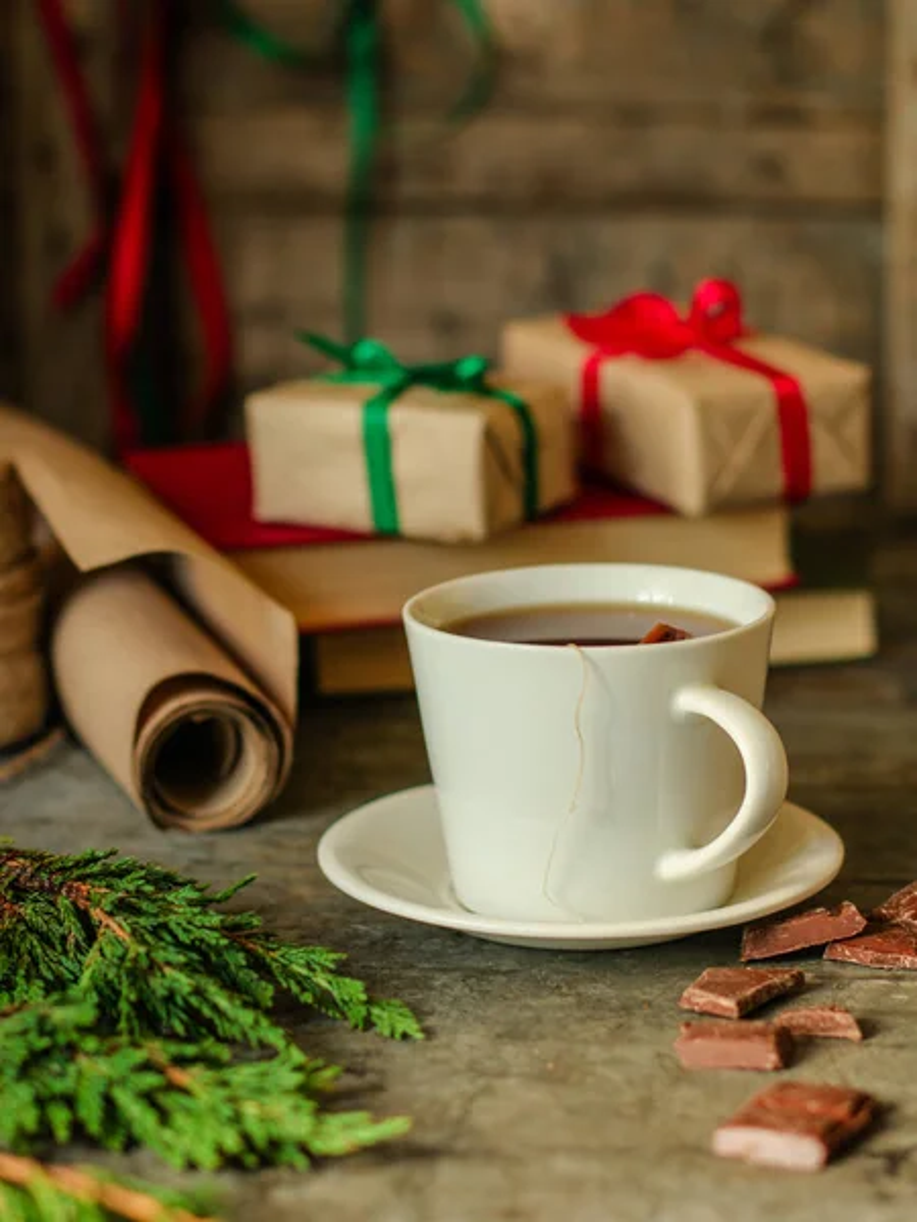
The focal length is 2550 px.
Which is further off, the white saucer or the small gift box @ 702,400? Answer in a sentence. Checking the white saucer against the small gift box @ 702,400, the farther from the camera turns out to be the small gift box.
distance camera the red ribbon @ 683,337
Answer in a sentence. From where the picture was taken, the red ribbon @ 683,337 is about 99.4 cm away.
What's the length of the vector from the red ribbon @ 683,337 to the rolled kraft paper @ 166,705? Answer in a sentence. Going straight from the red ribbon @ 683,337 to the rolled kraft paper @ 166,705 covers 29.5 cm.
